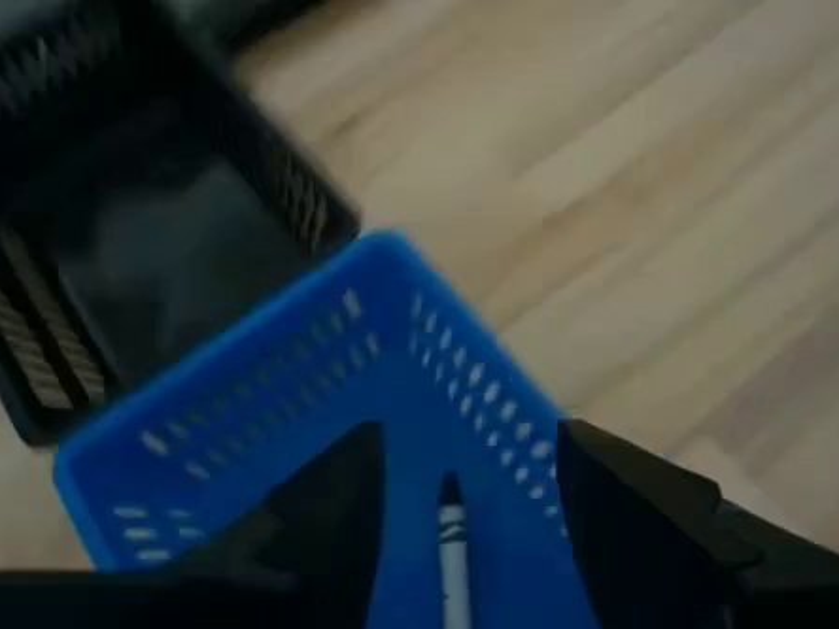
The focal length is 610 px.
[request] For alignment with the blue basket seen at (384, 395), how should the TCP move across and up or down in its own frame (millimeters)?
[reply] 25 mm left / 35 mm down
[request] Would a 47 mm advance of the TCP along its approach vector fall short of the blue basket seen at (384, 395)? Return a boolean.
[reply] true
